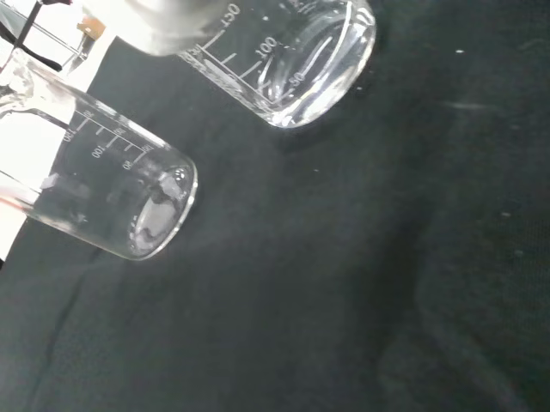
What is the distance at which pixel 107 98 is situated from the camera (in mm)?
507

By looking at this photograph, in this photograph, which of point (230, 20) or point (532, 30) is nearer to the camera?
point (532, 30)

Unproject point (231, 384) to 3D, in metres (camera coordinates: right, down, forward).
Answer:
(-0.015, 0.060, 0.176)

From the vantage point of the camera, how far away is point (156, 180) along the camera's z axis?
0.266 m

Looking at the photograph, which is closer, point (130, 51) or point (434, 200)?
point (434, 200)

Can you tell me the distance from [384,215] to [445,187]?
0.021 m

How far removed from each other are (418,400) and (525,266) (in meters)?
0.040

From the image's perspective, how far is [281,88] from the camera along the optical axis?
0.672ft

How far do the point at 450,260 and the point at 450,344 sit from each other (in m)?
0.022

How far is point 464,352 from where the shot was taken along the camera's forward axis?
122mm

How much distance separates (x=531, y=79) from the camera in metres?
0.145

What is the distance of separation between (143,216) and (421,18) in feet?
0.521

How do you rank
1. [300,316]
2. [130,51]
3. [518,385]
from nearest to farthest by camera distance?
[518,385]
[300,316]
[130,51]

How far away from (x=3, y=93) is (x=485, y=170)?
18.0 cm

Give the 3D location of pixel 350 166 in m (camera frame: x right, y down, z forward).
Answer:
(0.026, -0.014, 0.184)

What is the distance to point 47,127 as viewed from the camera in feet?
0.747

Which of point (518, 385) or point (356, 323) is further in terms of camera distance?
point (356, 323)

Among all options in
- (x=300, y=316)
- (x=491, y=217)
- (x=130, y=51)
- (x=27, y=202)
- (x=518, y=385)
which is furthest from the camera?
(x=130, y=51)

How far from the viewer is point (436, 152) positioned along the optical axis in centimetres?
15.8

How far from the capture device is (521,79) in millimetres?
147

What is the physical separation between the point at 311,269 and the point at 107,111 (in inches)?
5.41

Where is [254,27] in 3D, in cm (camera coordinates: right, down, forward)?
(-0.8, -6.4, 18.8)

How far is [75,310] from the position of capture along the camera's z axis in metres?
0.308
